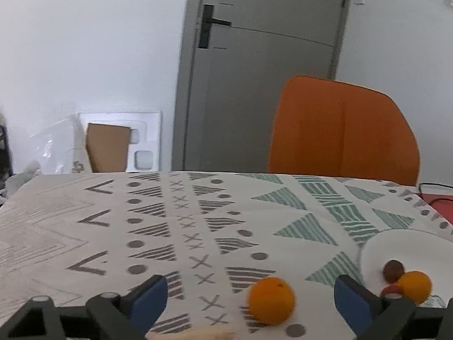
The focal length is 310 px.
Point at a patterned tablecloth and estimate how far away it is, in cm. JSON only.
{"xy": [46, 228], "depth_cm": 31.8}
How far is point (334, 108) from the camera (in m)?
0.805
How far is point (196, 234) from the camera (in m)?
0.354
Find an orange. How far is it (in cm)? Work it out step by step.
Location: (271, 300)
Edge pixels: (246, 301), (295, 301)
Span in pixels = 295 − 246 = 49 px
Physical span ≈ 4.2 cm
Depth = focal length × physical span ÷ span in pixels = 310 × 4.2 ÷ 49 = 26.6 cm
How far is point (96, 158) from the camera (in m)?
1.516
